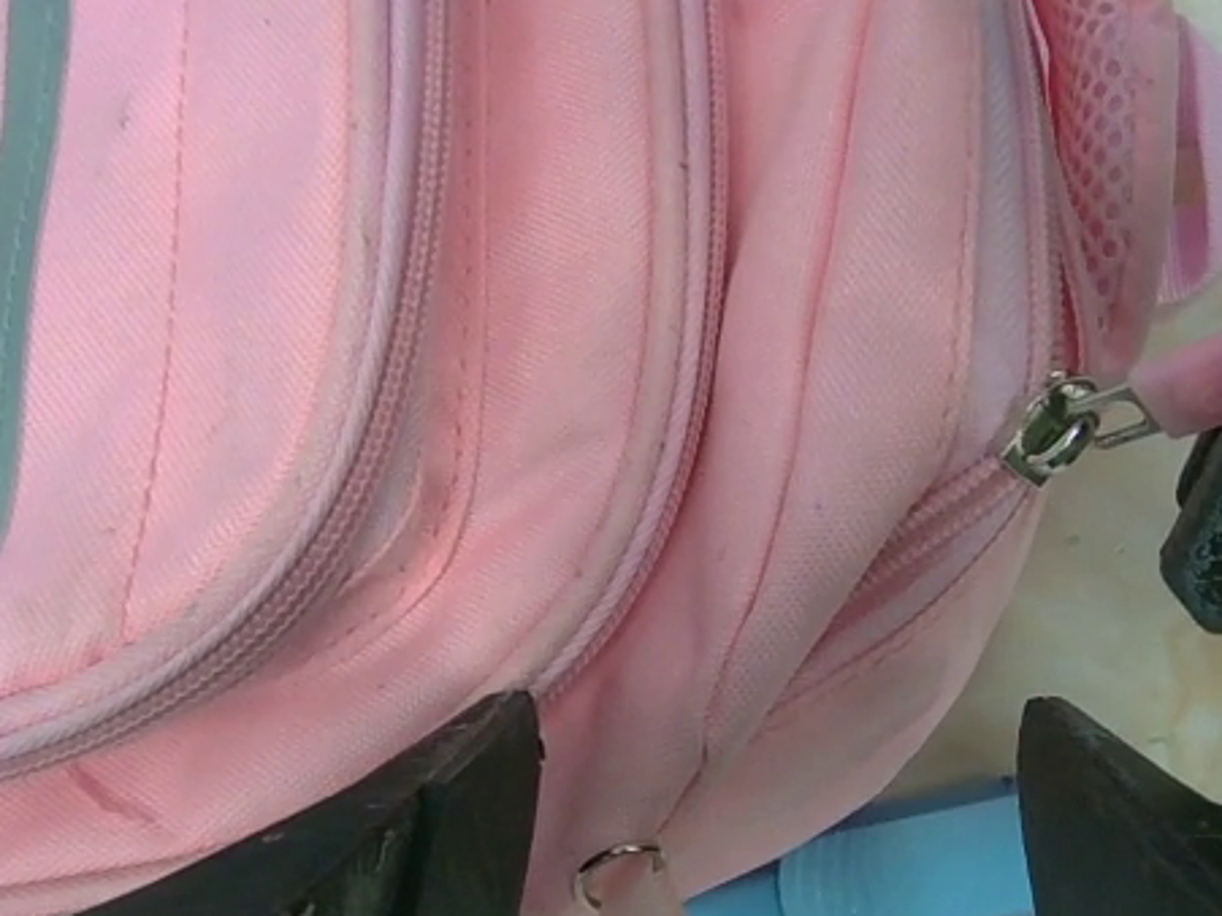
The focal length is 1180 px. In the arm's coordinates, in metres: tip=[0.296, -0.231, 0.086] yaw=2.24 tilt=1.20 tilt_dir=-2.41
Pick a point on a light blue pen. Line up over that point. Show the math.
Light blue pen: pixel (860, 887)
Spot straight below the gripper: (767, 729)
Gap right in the image ≈ 0.007 m
Gap up in the image ≈ -0.016 m
Image right, in the arm's axes = (cos(yaw), sin(yaw)) = (cos(2.24), sin(2.24)) = (-0.620, 0.784)
Image up, in the arm's axes = (-sin(yaw), cos(yaw)) = (-0.784, -0.620)
Move = gap right × image right + gap up × image up = 0.007 × (-0.620, 0.784) + (-0.016) × (-0.784, -0.620) = (0.008, 0.015) m
New position = tip + move = (0.296, -0.231) + (0.008, 0.015) = (0.304, -0.216) m
Length of the move = √(0.008² + 0.015²) = 0.017 m
Lined up before moving (within 0.02 m)? 0.017 < 0.02, so yes
